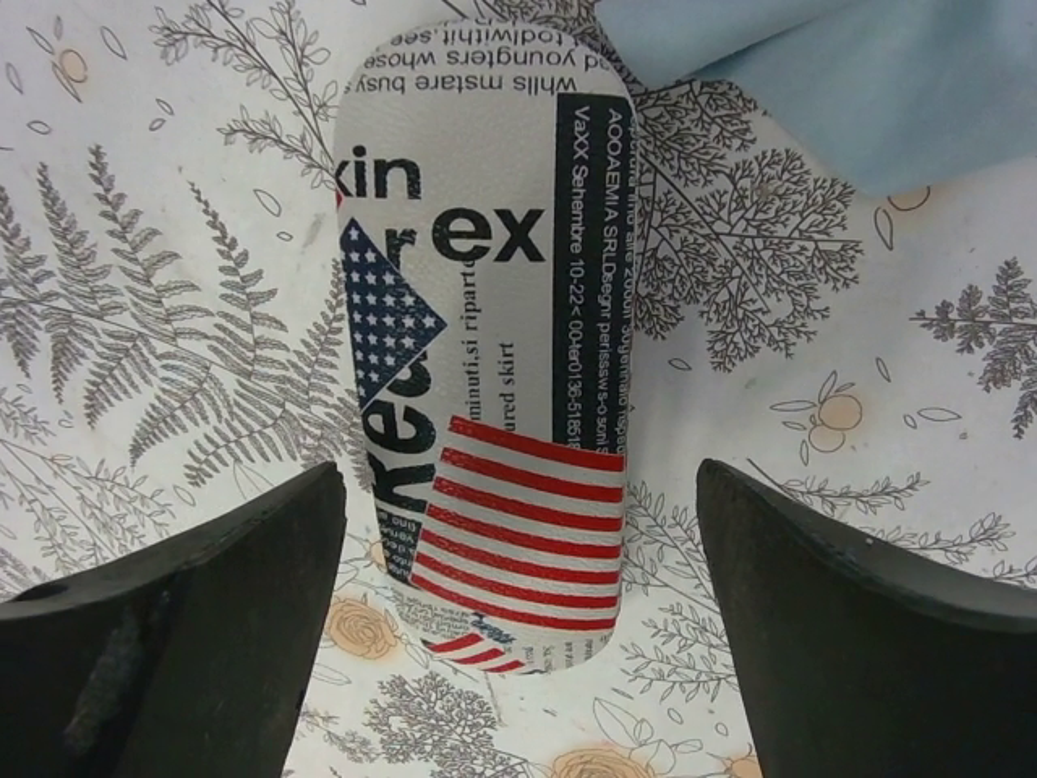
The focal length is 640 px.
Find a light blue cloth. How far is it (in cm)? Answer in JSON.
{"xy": [909, 96], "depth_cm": 12.4}
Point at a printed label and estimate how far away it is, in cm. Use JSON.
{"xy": [488, 145], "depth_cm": 11.4}
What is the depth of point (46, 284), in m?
0.189
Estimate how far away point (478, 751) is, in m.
0.236
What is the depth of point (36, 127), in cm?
16.9
